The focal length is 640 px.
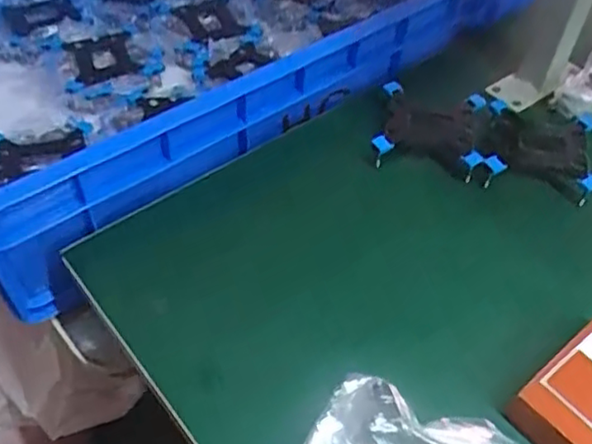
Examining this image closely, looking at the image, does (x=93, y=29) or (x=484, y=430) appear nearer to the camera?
(x=484, y=430)

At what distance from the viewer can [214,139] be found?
0.531 m

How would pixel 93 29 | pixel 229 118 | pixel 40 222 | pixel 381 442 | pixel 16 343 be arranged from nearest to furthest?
1. pixel 381 442
2. pixel 40 222
3. pixel 229 118
4. pixel 93 29
5. pixel 16 343

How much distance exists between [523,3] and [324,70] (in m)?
0.283

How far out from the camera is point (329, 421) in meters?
0.383

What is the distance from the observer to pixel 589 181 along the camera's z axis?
19.70 inches

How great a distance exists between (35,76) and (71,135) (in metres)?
0.078

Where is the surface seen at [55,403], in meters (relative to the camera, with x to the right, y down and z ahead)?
(-0.285, 0.216, 0.763)

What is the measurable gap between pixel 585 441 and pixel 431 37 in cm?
42.9

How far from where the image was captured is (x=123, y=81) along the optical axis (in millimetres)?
622

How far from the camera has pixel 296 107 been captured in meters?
0.585

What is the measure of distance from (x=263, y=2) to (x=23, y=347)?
0.507 meters

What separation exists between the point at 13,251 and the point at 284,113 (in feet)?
0.831

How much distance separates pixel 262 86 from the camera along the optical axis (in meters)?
0.528

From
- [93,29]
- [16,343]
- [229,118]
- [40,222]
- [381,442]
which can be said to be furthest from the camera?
[16,343]

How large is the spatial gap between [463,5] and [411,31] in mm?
80

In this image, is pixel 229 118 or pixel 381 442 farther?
pixel 229 118

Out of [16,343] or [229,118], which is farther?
[16,343]

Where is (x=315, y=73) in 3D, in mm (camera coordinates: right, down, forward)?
(17, -132, 568)

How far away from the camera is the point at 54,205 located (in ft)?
1.515

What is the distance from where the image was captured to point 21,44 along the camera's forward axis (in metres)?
0.656

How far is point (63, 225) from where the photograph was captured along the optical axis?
48.2 cm

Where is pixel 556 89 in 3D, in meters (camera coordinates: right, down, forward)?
(0.245, -0.125, 0.605)
